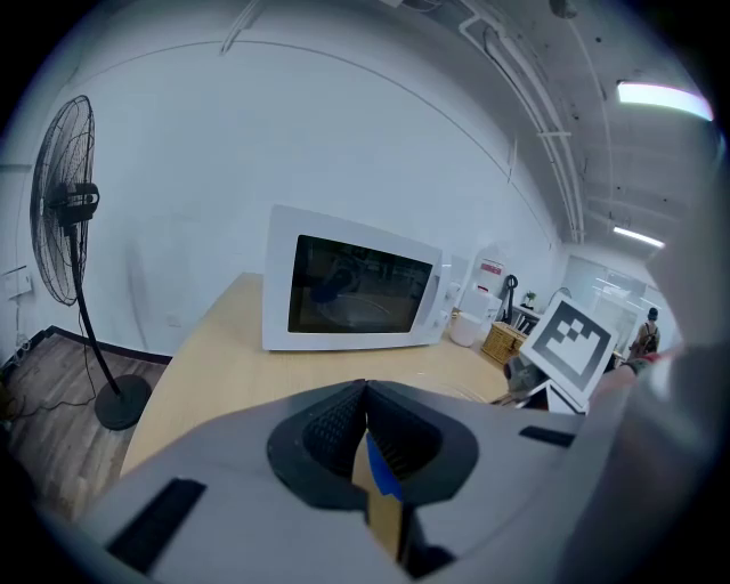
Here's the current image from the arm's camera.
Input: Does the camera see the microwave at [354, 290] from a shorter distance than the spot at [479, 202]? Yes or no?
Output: yes
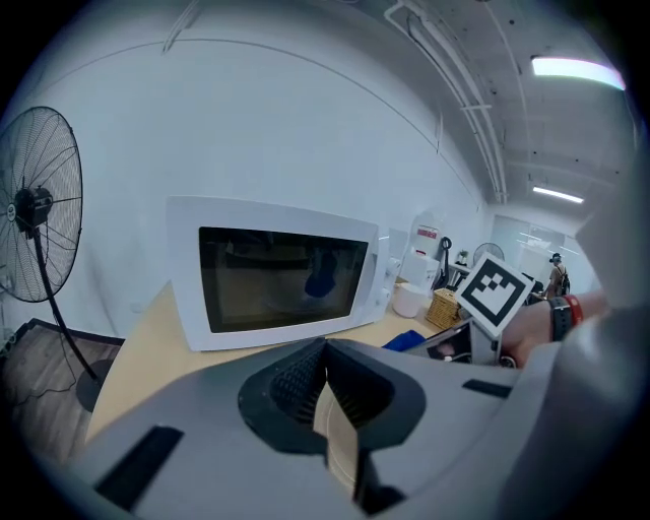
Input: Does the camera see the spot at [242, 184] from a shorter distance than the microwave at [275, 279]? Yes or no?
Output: no
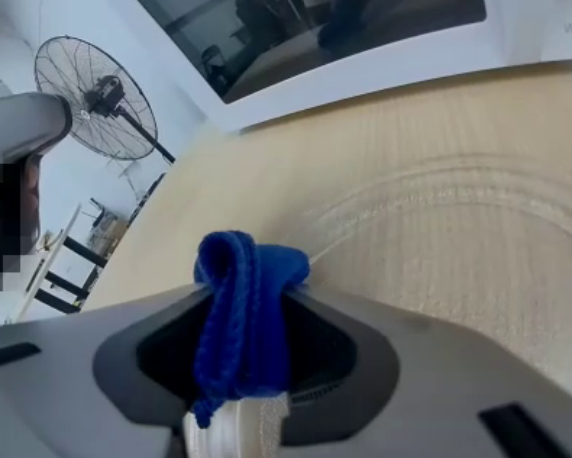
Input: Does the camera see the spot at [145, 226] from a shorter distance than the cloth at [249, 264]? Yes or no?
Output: no
